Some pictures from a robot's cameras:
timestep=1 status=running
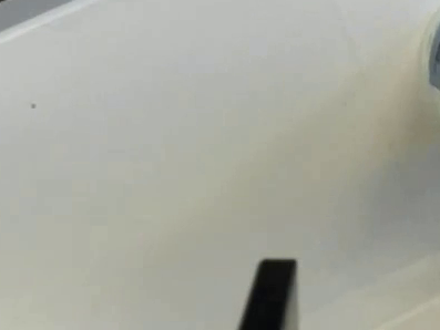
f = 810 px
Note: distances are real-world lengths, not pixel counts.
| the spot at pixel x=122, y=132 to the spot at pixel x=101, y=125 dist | 0.008 m |
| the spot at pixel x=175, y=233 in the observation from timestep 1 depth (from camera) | 0.361 m |
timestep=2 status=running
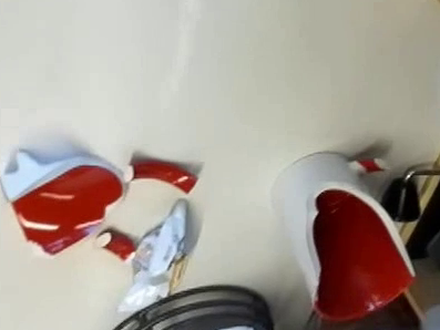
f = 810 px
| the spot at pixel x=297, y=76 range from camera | 0.584 m |
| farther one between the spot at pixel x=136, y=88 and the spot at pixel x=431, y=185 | The spot at pixel x=431, y=185 |
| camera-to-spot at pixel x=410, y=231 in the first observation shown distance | 0.375 m |
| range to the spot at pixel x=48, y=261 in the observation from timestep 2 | 0.642 m |
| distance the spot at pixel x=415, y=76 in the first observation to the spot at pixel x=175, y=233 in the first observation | 0.124 m |
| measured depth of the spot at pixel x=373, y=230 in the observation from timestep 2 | 0.641 m |
